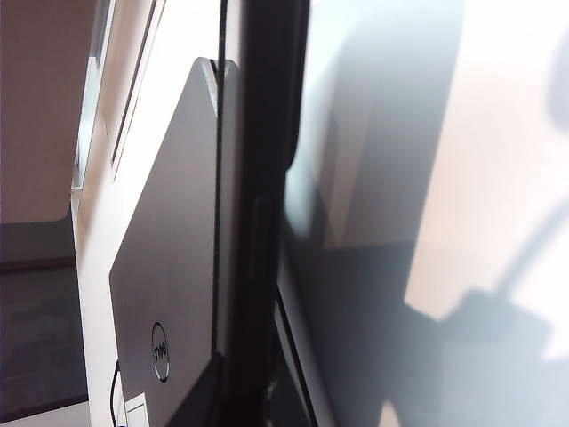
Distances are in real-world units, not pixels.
Input: Distance between the point at (409, 215) and the point at (415, 394) please
Output: approx 0.049m
Input: Range to the point at (453, 199)?
Output: It's roughly 0.100m from the lens.
Input: Where along the depth axis is the point at (409, 215), counting from the camera?
Output: Approximately 0.111m.
Input: Which lies at a shorter distance from the camera: the point at (203, 69) or the point at (415, 394)?
Output: The point at (415, 394) is in front.
Input: How far does the camera sit from the point at (448, 318)?
Output: 0.103m from the camera.
Input: Estimate the camera's range to the point at (387, 351).
Output: The camera is 0.119m from the point at (387, 351).
